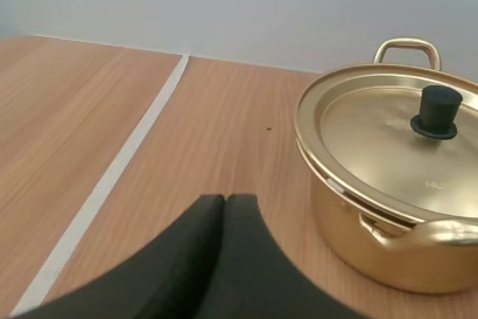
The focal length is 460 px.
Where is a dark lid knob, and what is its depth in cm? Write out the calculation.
Position in the image: (441, 101)
Endpoints: (432, 136), (441, 86)
Apparent size = √((441 − 432)² + (136 − 86)²) = 51 px
Real size ≈ 3.1 cm
Depth = focal length × real size ÷ apparent size = 460 × 3.1 ÷ 51 = 28.0 cm
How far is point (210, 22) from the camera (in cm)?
47.6
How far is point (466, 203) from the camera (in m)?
0.23
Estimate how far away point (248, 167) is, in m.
0.35
